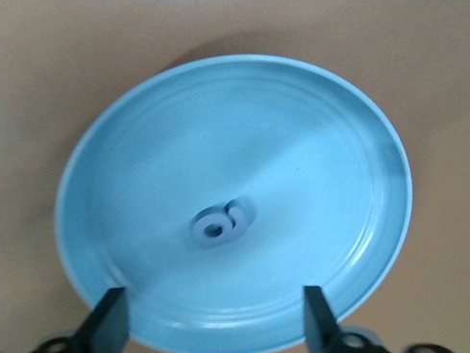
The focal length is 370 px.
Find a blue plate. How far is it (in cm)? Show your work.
Pixel: (271, 134)
Opposite edges: (57, 206), (410, 206)
Span in pixels = 410 − 57 = 353 px
True span ≈ 19.0 cm
Distance = focal length × true span ÷ span in pixels = 370 × 19.0 ÷ 353 = 19.9 cm
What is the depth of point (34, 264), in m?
0.226
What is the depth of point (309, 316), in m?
0.135
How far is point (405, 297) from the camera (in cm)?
27.9
